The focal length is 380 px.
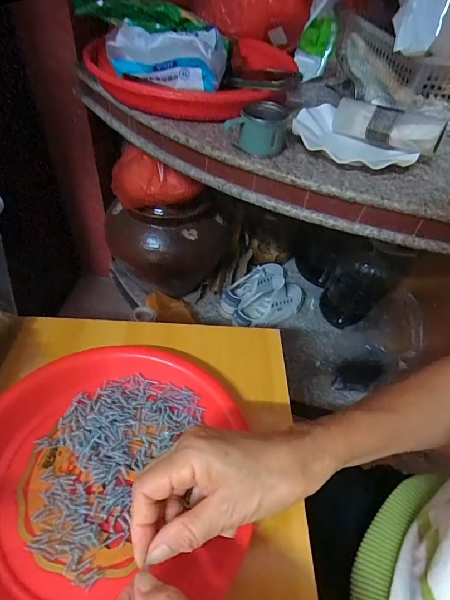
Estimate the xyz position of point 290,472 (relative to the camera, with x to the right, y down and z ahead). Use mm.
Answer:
(41, 108, 236)

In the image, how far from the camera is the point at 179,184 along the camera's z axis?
2.413ft

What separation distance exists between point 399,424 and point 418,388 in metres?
0.039

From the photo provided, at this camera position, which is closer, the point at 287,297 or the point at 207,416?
the point at 207,416

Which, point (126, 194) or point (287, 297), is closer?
point (126, 194)

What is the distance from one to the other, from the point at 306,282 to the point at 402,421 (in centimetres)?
85.0

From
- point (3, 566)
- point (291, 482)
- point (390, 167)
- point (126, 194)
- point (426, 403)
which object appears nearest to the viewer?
point (291, 482)

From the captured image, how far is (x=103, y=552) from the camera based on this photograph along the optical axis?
27.5cm

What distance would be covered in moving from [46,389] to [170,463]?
167 mm

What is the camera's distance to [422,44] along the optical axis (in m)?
0.610

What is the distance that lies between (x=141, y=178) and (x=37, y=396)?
530mm

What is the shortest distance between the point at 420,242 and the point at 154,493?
0.457 metres

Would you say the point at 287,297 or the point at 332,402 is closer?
the point at 332,402

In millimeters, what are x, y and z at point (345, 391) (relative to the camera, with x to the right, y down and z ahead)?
(283, 214, 883)

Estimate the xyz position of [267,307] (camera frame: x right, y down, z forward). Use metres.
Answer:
(0.110, 0.020, 0.986)

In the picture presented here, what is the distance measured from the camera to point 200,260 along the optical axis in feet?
3.249

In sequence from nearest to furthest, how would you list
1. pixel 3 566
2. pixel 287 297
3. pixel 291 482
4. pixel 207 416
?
pixel 291 482 < pixel 3 566 < pixel 207 416 < pixel 287 297

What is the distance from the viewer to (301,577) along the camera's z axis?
28.0cm

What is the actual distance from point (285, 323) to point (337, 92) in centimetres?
53.5

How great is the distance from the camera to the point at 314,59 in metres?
0.705

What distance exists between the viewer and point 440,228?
1.594ft

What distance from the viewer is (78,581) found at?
10.37 inches

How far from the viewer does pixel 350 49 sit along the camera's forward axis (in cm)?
65.6
